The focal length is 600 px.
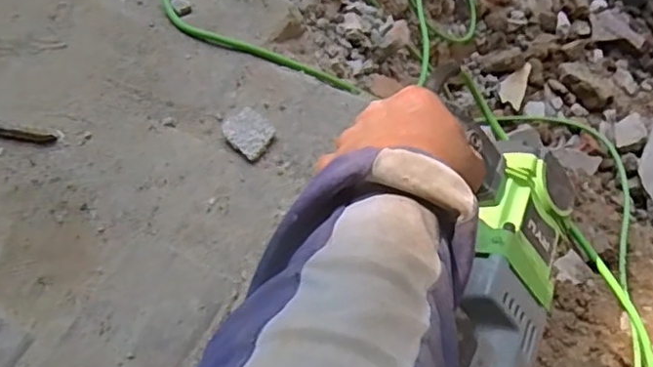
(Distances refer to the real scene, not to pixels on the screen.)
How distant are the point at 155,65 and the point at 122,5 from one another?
0.340 ft

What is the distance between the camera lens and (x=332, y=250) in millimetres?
239

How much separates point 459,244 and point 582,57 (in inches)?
39.84

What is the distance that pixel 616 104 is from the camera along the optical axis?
1.087 metres

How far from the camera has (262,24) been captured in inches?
24.89

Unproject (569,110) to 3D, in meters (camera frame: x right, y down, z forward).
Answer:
(0.434, -0.129, 1.077)

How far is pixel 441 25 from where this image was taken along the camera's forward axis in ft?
3.367

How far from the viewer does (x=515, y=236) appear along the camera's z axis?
1.513ft

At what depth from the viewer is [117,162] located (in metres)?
0.528

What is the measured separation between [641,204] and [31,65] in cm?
90.9

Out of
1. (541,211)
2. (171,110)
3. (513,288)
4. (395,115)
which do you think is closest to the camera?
(395,115)

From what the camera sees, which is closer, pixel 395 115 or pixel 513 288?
pixel 395 115

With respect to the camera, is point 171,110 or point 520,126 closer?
point 171,110

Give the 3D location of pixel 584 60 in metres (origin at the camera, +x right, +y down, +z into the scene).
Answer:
(0.492, -0.235, 1.157)

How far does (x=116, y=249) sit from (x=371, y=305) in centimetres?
32.6

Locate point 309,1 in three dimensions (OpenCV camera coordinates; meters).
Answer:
(-0.020, -0.214, 0.715)

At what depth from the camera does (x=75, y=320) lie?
1.447 ft

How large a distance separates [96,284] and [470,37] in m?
0.816

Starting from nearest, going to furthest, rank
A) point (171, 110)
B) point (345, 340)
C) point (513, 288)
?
1. point (345, 340)
2. point (513, 288)
3. point (171, 110)

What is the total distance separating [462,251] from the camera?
10.74 inches

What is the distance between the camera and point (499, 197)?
1.594 ft

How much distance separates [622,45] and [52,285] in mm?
1103

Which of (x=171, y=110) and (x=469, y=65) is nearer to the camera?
(x=171, y=110)
